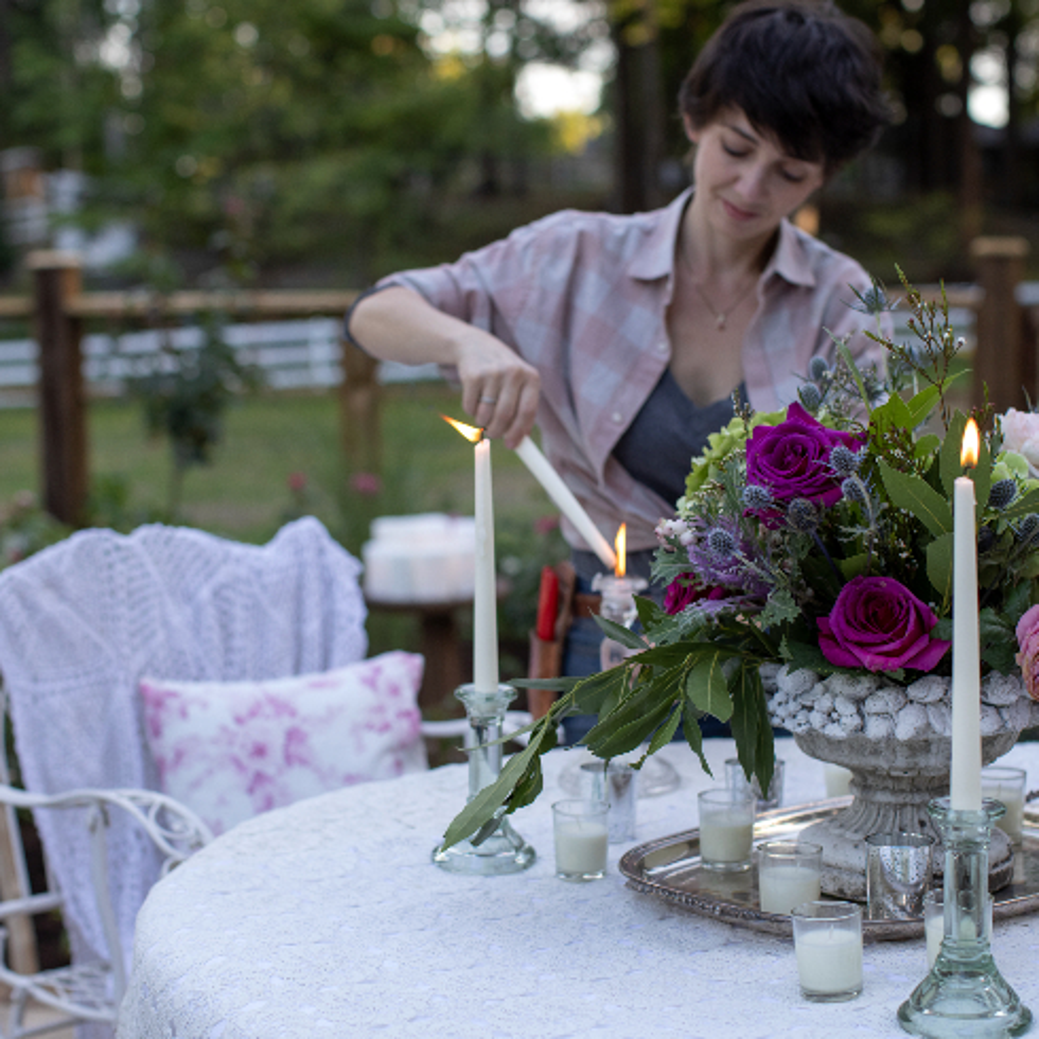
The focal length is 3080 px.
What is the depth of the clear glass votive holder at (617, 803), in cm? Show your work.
Edge pixels: (610, 762), (610, 843)
True size ≈ 7.1 cm
Apparent size = 843 - 762 = 81 px
Distance from the camera = focal length * true size / apparent size = 3080 * 7.1 / 81 = 270.0 cm
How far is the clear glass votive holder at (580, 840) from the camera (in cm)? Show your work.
Edge pixels: (580, 799), (581, 880)
True size ≈ 6.7 cm
Apparent size = sqrt((581 - 580)^2 + (880 - 799)^2) = 81 px
Distance from the camera = focal length * true size / apparent size = 3080 * 6.7 / 81 = 254.8 cm
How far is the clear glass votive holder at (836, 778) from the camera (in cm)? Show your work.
Edge pixels: (833, 764), (833, 797)
True size ≈ 3.0 cm
Apparent size = 797 - 764 = 33 px
Distance from the camera = focal length * true size / apparent size = 3080 * 3.0 / 33 = 280.0 cm
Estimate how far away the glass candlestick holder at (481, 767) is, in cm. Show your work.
Edge pixels: (473, 684), (473, 874)
True size ≈ 16.0 cm
Apparent size = 874 - 684 = 190 px
Distance from the camera = focal length * true size / apparent size = 3080 * 16.0 / 190 = 259.4 cm
